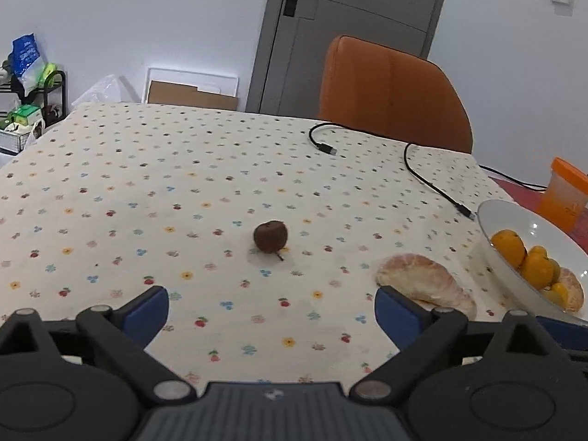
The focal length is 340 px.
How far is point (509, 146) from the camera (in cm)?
101.4
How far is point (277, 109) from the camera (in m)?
1.683
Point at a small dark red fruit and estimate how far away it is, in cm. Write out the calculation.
Position in the image: (270, 236)
Opposite edges: (253, 231), (286, 242)
Apparent size = √((286 − 253)² + (242 − 231)²) = 35 px
True size ≈ 2.5 cm
Depth = focal length × true size / apparent size = 340 × 2.5 / 35 = 24.3 cm
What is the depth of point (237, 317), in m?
0.196
